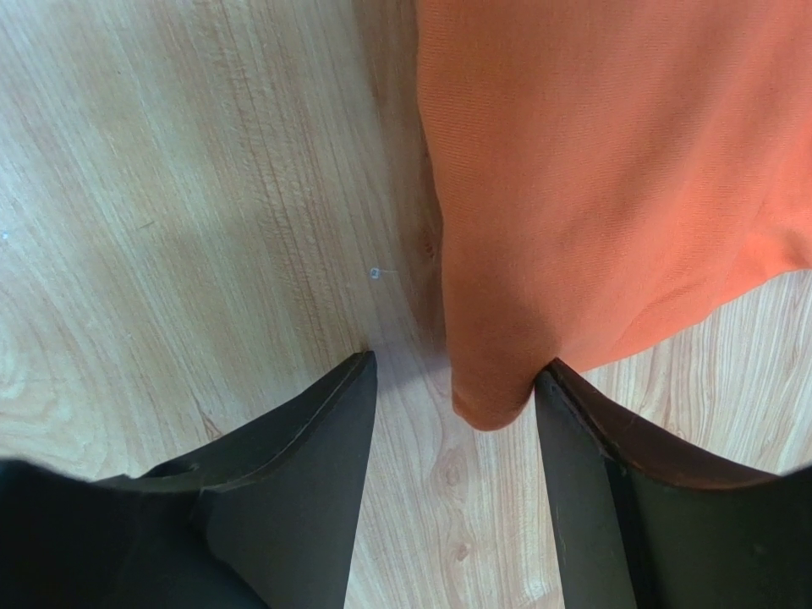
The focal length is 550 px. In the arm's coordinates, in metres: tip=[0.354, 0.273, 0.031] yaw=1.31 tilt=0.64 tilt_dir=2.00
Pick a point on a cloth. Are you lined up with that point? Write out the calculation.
Cloth: pixel (688, 146)
Where the gripper would land, going straight down: (452, 365)
Offset right in the picture ≈ 0.065 m
Offset up in the picture ≈ 0.054 m
Picture right, in the arm's axes = (cos(yaw), sin(yaw)) = (cos(1.31), sin(1.31)) = (0.258, 0.966)
Picture up, in the arm's axes = (-sin(yaw), cos(yaw)) = (-0.966, 0.258)
Move = offset right * picture right + offset up * picture up = 0.065 * (0.258, 0.966) + 0.054 * (-0.966, 0.258) = (-0.035, 0.077) m
Goal = tip + move = (0.354, 0.273) + (-0.035, 0.077) = (0.319, 0.350) m
Length of the move = sqrt((-0.035)^2 + 0.077^2) = 0.085 m
Lined up (within 0.02 m)? 0.085 >= 0.02, so no
